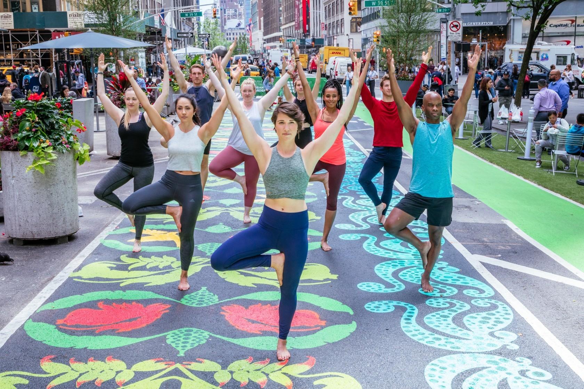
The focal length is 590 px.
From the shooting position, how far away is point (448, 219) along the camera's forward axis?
5922mm

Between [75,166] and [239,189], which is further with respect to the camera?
[239,189]

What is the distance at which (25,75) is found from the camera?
3125 cm

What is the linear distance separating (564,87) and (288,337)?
15482 millimetres

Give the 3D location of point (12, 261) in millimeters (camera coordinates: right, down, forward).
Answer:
(-3310, 789, 6961)

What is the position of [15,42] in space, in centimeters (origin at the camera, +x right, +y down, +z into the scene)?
(-2264, -1244, 4803)

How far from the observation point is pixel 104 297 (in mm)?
5906

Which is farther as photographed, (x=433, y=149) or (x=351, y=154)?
(x=351, y=154)

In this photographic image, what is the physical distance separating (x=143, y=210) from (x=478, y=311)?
3.49 m

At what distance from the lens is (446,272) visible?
677cm

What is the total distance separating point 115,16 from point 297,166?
32040mm

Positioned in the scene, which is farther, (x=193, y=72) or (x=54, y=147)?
(x=193, y=72)

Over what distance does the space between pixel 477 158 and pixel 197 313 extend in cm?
1149

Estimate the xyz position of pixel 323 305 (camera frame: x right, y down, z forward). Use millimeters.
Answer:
(312, 1085, 5758)

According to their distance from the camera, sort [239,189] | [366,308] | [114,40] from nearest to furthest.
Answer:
[366,308] < [239,189] < [114,40]

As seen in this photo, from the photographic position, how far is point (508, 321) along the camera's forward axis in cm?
535

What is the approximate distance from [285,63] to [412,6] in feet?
120

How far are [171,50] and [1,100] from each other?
39.7 feet

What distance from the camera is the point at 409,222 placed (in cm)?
599

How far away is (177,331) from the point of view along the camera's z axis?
511 cm

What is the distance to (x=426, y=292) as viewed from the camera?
20.0ft

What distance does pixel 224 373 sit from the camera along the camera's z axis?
4371 mm

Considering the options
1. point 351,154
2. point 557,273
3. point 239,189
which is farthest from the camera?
point 351,154
